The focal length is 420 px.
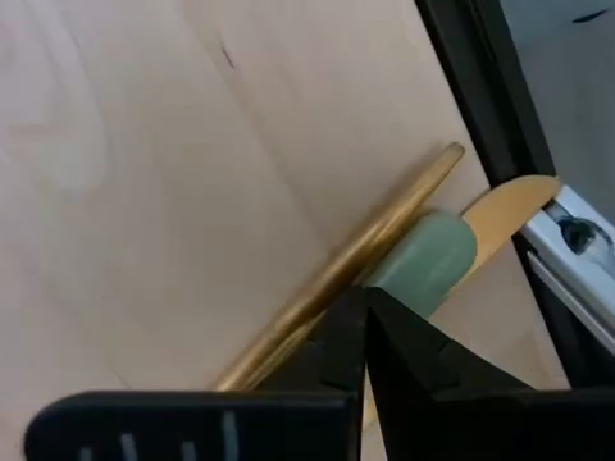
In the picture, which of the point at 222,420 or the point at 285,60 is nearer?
the point at 222,420

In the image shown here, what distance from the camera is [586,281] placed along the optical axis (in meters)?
0.12

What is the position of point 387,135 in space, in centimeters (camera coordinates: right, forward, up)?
(2.2, 11.1, 2.6)

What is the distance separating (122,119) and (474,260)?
0.10 meters

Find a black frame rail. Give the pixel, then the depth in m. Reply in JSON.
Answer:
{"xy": [495, 104], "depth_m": 0.117}

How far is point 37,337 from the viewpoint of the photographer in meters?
0.10

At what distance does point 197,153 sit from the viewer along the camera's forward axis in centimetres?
10.0

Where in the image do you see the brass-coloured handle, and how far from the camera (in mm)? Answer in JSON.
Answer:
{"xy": [327, 288], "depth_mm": 113}

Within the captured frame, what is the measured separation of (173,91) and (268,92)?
0.02m

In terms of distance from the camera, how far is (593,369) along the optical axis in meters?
0.15

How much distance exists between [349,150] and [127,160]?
0.176 ft

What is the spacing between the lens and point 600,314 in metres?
0.12

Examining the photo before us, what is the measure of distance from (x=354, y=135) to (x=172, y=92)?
0.04 meters

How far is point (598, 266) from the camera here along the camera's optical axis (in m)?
0.12

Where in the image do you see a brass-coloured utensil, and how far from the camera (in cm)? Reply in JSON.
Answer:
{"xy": [346, 261], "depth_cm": 11.4}

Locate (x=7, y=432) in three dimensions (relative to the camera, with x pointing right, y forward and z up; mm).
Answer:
(-73, 104, -49)

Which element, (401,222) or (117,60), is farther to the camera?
(401,222)

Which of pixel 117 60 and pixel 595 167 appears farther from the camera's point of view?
pixel 595 167

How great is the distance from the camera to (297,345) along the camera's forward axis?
11.2 centimetres

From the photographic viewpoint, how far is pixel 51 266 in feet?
0.32
